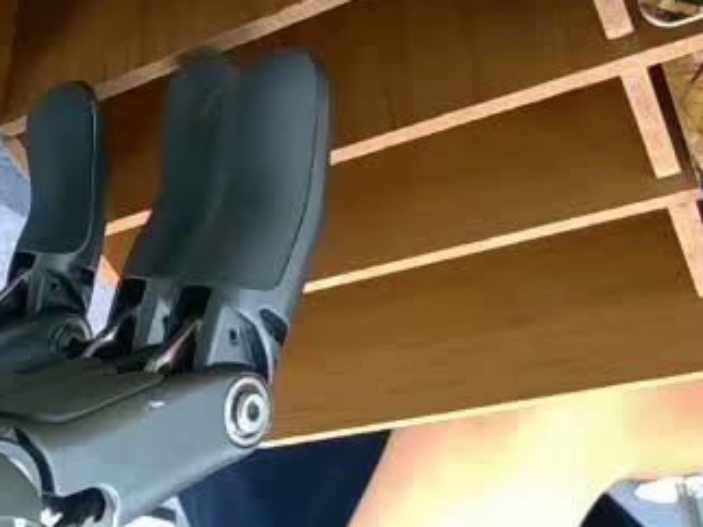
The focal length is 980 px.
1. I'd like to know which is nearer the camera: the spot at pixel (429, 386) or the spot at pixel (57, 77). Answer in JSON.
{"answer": "spot at pixel (57, 77)"}
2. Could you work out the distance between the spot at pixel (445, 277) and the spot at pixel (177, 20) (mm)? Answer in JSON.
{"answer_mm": 87}
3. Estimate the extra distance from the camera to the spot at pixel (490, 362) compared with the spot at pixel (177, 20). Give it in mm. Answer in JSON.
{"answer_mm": 46}
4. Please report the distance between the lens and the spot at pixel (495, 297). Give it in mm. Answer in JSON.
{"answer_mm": 213}
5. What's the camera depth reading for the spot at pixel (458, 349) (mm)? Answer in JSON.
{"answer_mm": 212}
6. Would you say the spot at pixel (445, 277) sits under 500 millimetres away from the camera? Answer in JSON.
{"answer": true}
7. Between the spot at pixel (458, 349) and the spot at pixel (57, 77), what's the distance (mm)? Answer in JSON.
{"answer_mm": 100}
